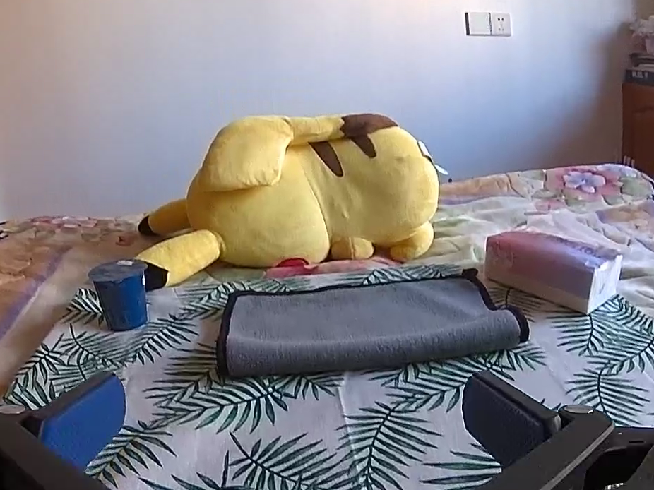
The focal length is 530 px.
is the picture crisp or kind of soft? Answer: it's a bit soft and grainy, though the main objects are still easy to make out.
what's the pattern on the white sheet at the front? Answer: green palm-like leaves
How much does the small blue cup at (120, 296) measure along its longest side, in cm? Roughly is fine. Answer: 8 cm.
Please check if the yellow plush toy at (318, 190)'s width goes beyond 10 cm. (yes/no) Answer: Yes.
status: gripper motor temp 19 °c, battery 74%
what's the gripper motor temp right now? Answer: 19 °c
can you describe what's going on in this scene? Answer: a big yellow plush toy is lying on a bed against a pale wall, with a grey towel, a blue cup and a pack that looks like tissues in front of it. two blue-padded gripper fingers poke in from the bottom corners.
